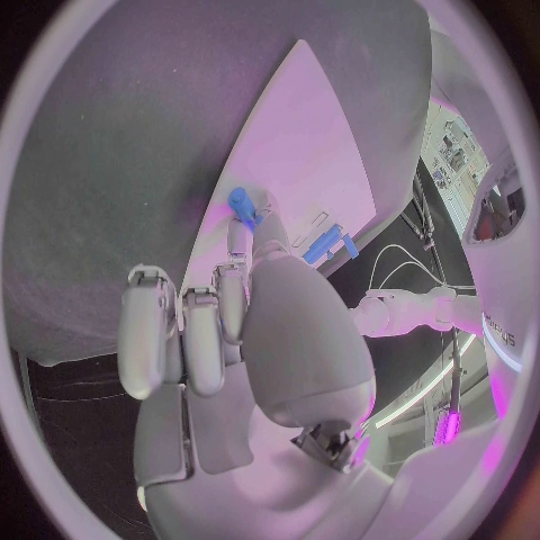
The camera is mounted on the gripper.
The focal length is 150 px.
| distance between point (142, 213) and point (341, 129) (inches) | 6 |
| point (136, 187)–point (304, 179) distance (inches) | 5 |
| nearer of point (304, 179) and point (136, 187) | point (136, 187) |
